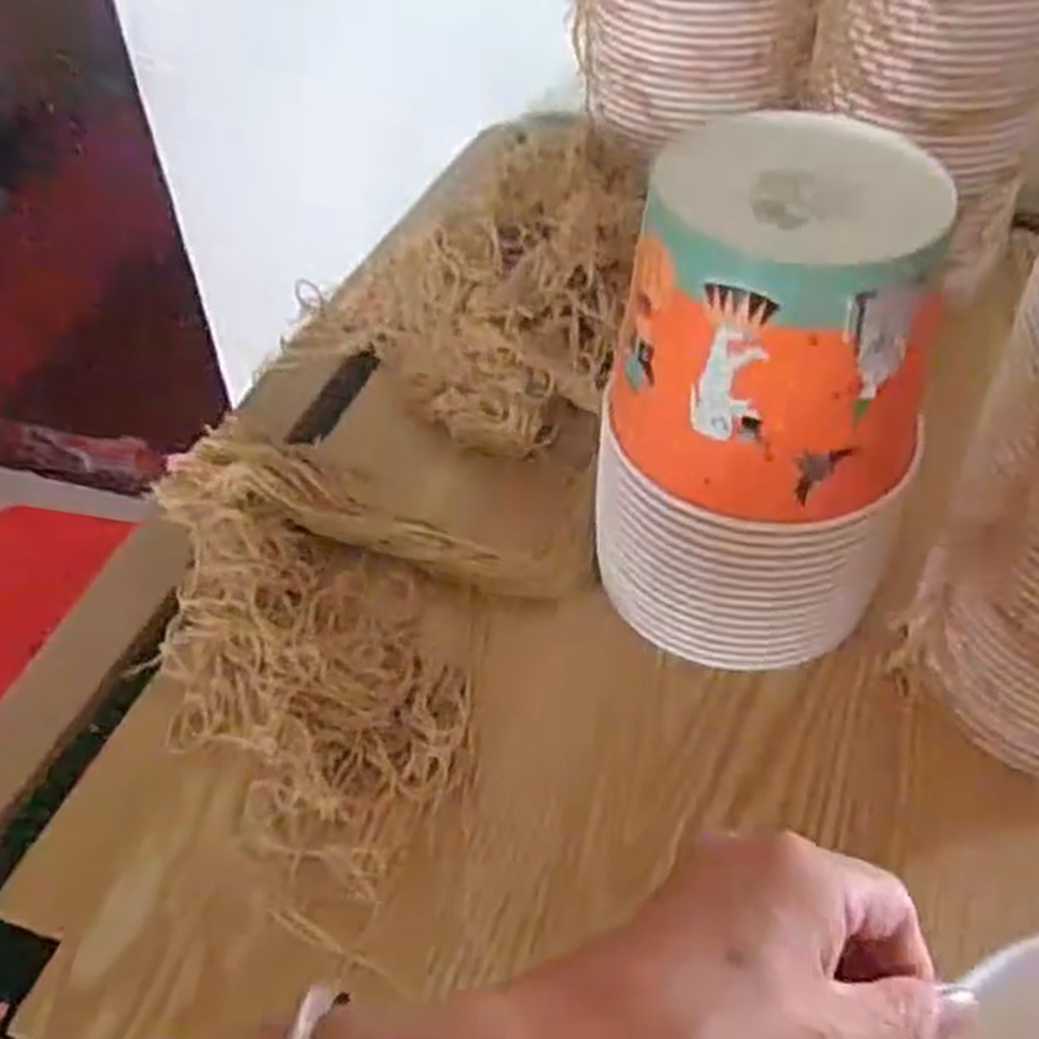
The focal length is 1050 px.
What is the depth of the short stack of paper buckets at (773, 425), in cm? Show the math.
Edge pixels: (810, 113), (726, 669)
Actual size ≈ 28.5 cm
Apparent size = √((810 - 726)² + (669 - 113)²) = 562 px
Distance from the camera = focal length × actual size / apparent size = 1050 × 28.5 / 562 = 53.2 cm
